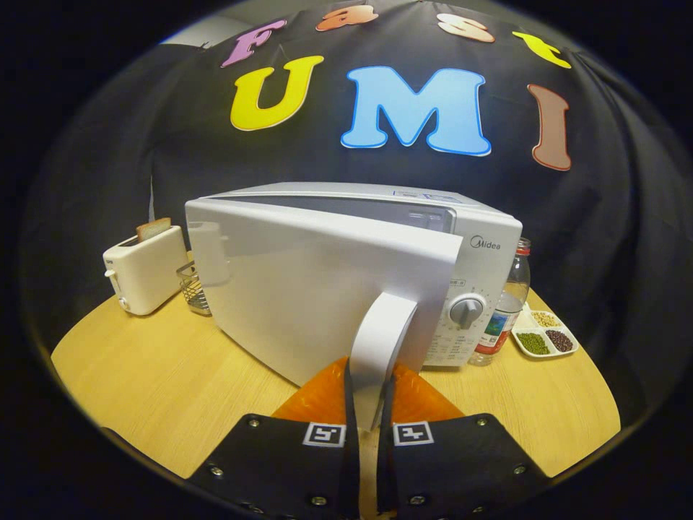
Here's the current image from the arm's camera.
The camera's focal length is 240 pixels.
Operator: What's the depth to the spot at pixel (552, 360)? I need it in millimeters.
Robot: roughly 243 millimeters
Operator: How far from the camera would you say the spot at pixel (256, 137) is? I need it in millimeters.
Robot: roughly 551 millimeters
Operator: Tell me if the spot at pixel (507, 269) is nearer to the camera than 300 millimeters. Reply YES or NO.
Robot: YES
Operator: Determine the distance from the spot at pixel (552, 360) to the spot at pixel (450, 154). I need it in millimeters.
Robot: roughly 522 millimeters
Operator: does the spot at pixel (175, 265) exceed 1000 millimeters in distance from the camera
Reply YES or NO.
Robot: NO
Operator: What's the z-distance of the spot at pixel (437, 399) from the camera? I need it in millimeters.
Robot: roughly 83 millimeters
Operator: From where the camera stands, is the spot at pixel (244, 123) or the spot at pixel (450, 154) closer?
Robot: the spot at pixel (450, 154)
Operator: I'm wondering how far the spot at pixel (244, 123) is from the spot at pixel (256, 137). I need it in millimeters.
Robot: roughly 85 millimeters
